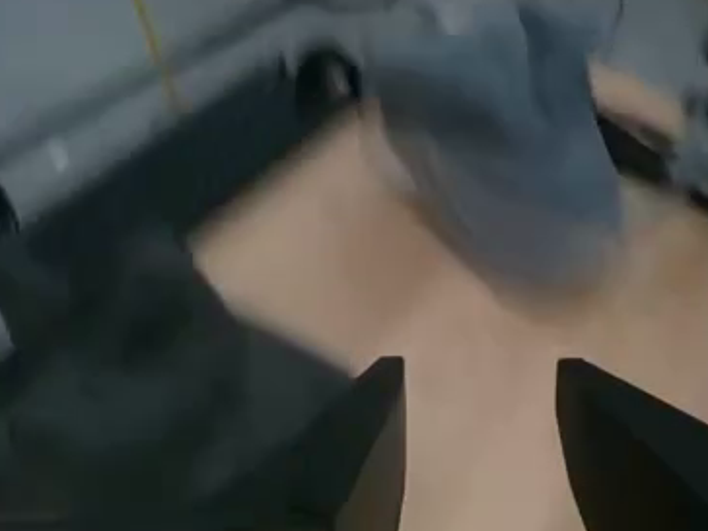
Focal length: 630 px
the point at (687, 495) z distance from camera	59 mm.
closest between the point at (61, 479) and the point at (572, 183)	The point at (61, 479).
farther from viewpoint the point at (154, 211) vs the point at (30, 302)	The point at (154, 211).
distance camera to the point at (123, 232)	466 mm.
